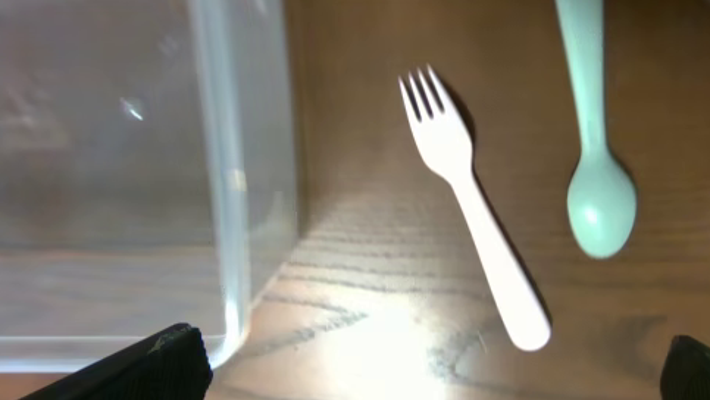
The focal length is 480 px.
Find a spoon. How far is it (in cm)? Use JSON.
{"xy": [600, 199], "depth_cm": 23.5}
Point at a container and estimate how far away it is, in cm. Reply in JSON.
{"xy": [130, 231], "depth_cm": 26.3}
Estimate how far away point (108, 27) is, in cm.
24.0
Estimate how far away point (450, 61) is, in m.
0.235
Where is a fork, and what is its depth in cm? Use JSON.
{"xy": [440, 131], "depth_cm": 23.1}
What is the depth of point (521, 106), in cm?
23.7
